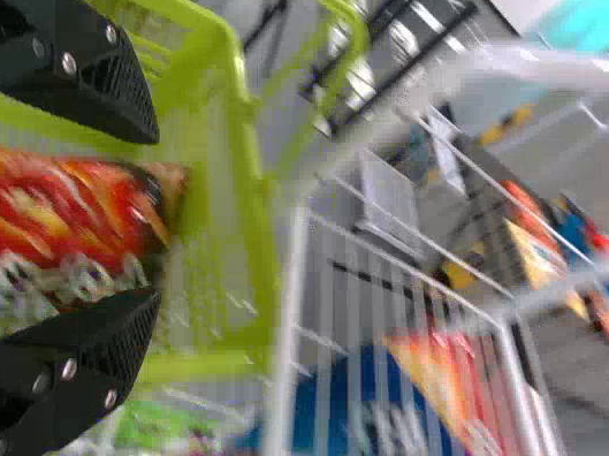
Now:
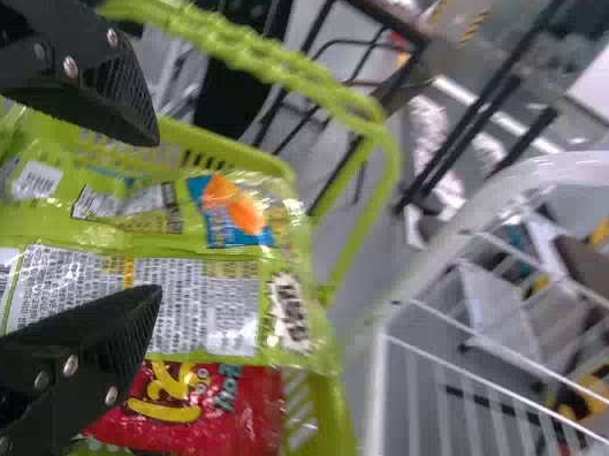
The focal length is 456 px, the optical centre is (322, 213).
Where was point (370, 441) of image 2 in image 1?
[284, 309]
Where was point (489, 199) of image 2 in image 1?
[429, 82]
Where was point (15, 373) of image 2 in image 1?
on the gripper
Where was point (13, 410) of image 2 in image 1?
on the gripper
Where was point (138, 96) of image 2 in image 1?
on the gripper
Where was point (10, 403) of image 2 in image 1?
on the gripper
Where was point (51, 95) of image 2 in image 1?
on the gripper
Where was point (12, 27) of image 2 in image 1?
on the gripper
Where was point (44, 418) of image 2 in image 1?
on the gripper
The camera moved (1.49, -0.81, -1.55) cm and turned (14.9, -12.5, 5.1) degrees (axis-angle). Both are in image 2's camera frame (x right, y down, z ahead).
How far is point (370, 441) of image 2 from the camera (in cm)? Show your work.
Same point in image 1: (284, 309)
Lens distortion: small
Corrected for the turn = (284, 309) rotated by (-14.9, 12.5, -5.1) degrees = (401, 444)
Disparity in x = 401 − 370 = 31 px
Pixels from centre = 401 − 322 = 79 px
Depth = (focal length × move right − pixels from centre × move ahead) ÷ disparity = (456 × 1.49 − 79 × (-1.55)) ÷ 31 = (679.44 − (-122.45)) ÷ 31 = 801.89 ÷ 31 = 25.9 cm
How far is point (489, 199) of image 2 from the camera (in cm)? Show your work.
Same point in image 1: (429, 82)
Lens distortion: small
Corrected for the turn = (429, 82) rotated by (-14.9, 12.5, -5.1) degrees = (527, 186)
Disparity in x = 527 − 489 = 38 px
Pixels from centre = 527 − 322 = 205 px
Depth = (focal length × move right − pixels from centre × move ahead) ÷ disparity = (456 × 1.49 − 205 × (-1.55)) ÷ 38 = (679.44 − (-317.75)) ÷ 38 = 997.19 ÷ 38 = 26.2 cm
